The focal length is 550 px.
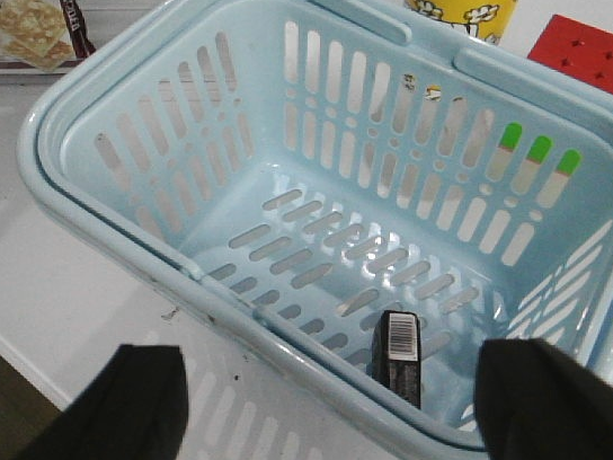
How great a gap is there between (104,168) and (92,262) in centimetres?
14.6

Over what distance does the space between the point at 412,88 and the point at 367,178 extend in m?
0.107

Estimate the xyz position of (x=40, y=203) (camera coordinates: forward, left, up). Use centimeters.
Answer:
(28.4, 13.4, 1.3)

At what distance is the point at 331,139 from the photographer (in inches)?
17.80

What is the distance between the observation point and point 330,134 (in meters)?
0.448

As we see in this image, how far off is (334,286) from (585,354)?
234 mm

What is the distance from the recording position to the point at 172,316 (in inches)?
17.37

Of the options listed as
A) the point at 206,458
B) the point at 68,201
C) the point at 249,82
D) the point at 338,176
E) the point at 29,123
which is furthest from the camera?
the point at 338,176

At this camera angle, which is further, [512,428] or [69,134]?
[69,134]

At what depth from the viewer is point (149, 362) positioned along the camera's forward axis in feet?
0.337

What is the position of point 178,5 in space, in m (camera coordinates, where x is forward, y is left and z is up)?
(0.348, 0.079, 0.139)

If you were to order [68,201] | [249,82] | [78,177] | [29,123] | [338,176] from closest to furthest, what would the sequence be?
[68,201]
[29,123]
[78,177]
[249,82]
[338,176]

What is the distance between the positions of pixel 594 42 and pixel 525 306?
0.246m

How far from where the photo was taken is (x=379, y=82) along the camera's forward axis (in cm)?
41.4

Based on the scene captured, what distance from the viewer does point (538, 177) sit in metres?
0.356

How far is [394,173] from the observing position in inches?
16.95

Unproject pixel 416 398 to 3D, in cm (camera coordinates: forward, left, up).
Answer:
(34.7, -6.9, -10.6)

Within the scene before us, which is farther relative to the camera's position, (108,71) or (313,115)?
(313,115)

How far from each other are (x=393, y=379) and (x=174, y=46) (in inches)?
9.93

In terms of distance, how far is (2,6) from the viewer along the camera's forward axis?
52.0cm

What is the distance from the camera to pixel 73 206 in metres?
0.273

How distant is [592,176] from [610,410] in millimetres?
282
